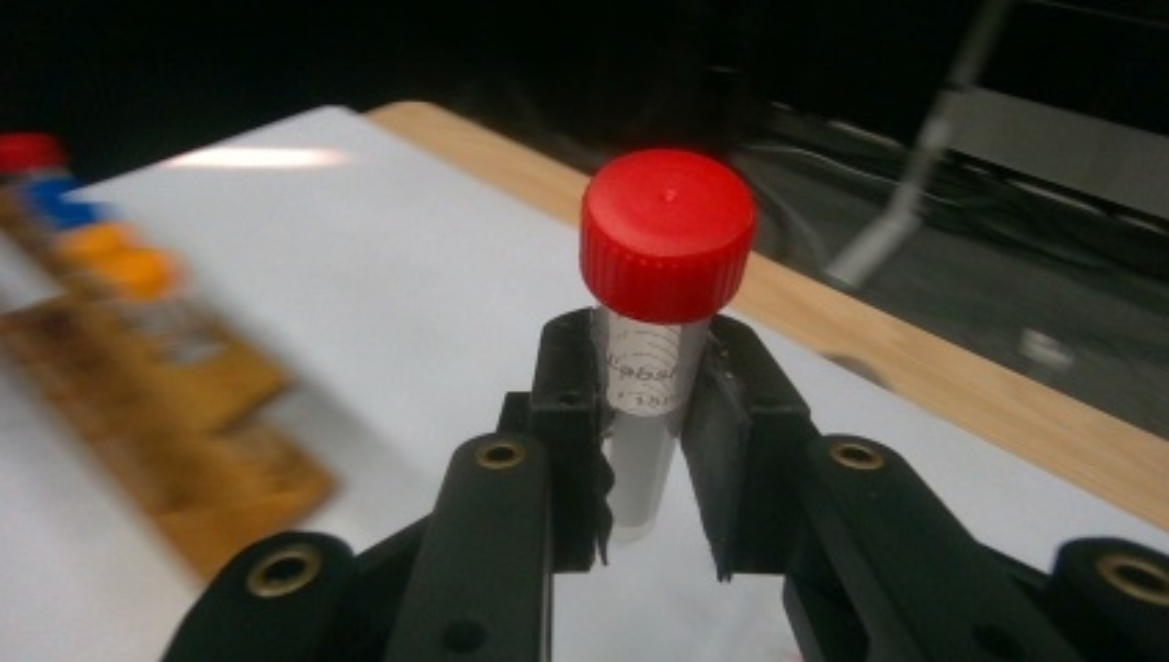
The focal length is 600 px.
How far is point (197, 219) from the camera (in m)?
0.459
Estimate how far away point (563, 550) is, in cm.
7.9
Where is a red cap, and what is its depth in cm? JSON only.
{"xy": [668, 213], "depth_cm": 5.9}
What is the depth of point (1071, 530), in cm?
29.4
